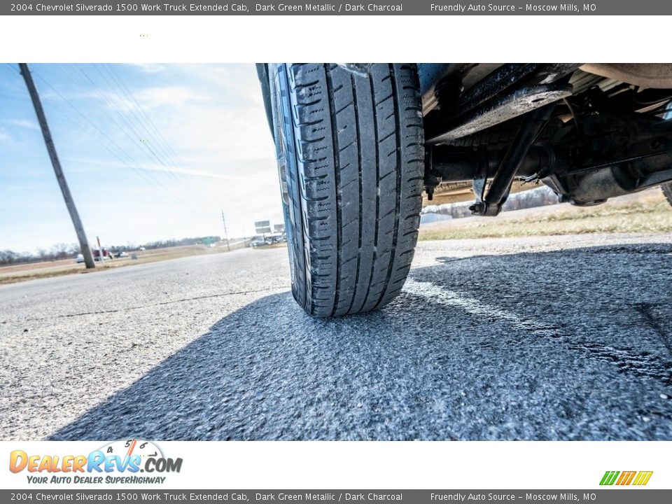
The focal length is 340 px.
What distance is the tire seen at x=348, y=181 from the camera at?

33.2in

